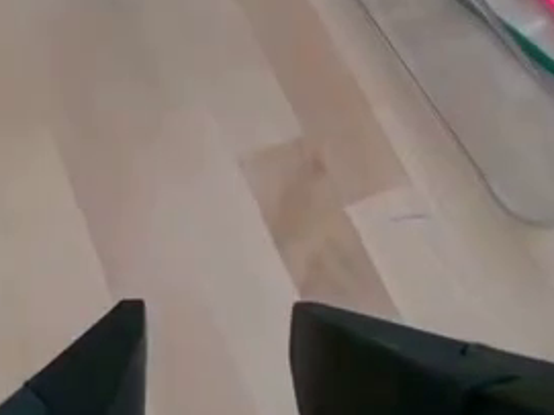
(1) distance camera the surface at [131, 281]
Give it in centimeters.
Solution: It's 34.1cm away.
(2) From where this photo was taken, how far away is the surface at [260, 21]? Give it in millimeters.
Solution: Somewhere near 432mm.
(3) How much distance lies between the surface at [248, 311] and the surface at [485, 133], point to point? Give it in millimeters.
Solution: My estimate is 194mm.
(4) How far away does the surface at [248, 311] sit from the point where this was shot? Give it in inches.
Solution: Looks like 13.9in.
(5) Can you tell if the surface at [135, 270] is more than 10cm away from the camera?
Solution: yes
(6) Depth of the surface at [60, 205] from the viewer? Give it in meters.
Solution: It's 0.346m away.
